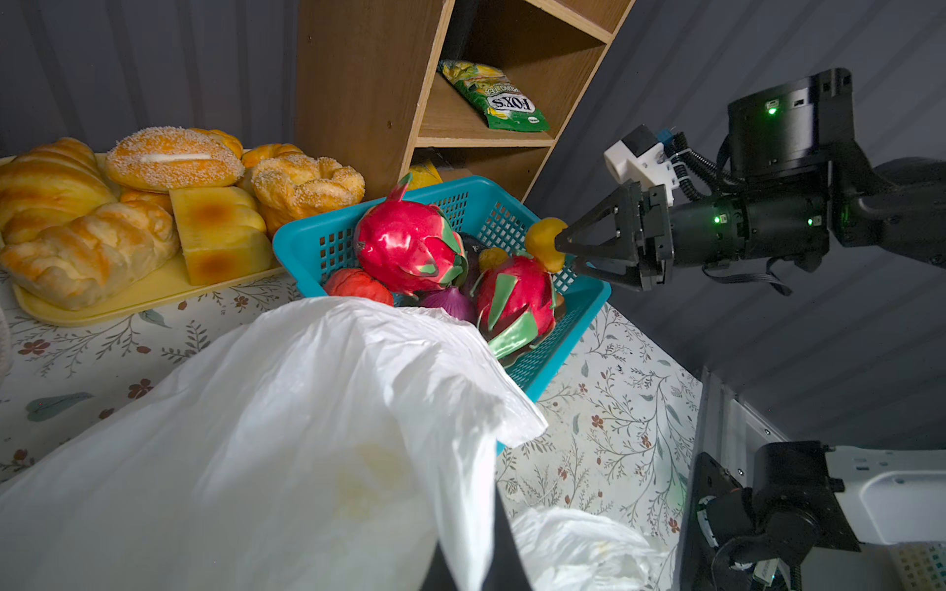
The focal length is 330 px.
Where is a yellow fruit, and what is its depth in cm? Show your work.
Position in the image: (547, 228)
Edge pixels: (544, 266), (546, 218)
Span in the image = sqrt((546 - 544)**2 + (266 - 218)**2) = 48 px
Real span ~ 5.1 cm
Depth = focal length * real span / span in the image = 330 * 5.1 / 48 = 35.1 cm
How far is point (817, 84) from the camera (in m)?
0.233
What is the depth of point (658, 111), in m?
0.544
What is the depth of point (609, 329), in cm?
58.9
